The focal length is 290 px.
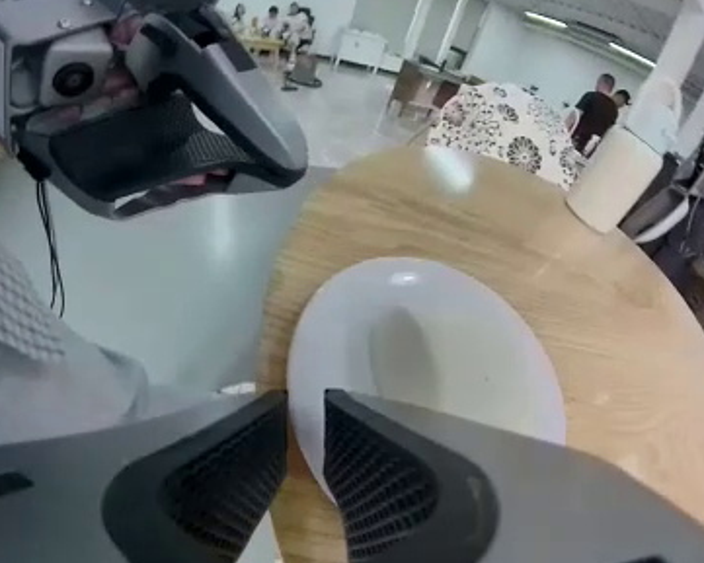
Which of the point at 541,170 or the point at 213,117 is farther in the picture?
the point at 541,170

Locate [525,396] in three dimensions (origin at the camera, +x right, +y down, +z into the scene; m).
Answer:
(0.097, 0.064, 0.154)

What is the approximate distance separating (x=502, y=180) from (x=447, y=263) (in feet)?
0.701

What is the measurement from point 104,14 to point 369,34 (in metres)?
6.116

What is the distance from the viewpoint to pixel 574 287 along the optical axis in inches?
9.49

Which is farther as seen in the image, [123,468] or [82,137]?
[82,137]

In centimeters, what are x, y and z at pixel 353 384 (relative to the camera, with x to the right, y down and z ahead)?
(0.2, 4.9, 14.0)

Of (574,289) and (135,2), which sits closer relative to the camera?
(135,2)

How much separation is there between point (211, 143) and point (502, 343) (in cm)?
19.7

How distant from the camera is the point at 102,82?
0.079 metres

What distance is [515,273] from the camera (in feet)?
0.741

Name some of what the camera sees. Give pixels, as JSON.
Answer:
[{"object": "table", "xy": [630, 345]}, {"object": "jug", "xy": [617, 182]}]

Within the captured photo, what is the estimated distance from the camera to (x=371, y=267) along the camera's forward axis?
0.550 feet

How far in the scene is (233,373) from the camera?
84.7cm

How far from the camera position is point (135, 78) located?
100mm

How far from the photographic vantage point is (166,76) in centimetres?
10.1

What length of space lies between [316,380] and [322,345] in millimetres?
17

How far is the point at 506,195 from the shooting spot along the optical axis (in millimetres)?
317
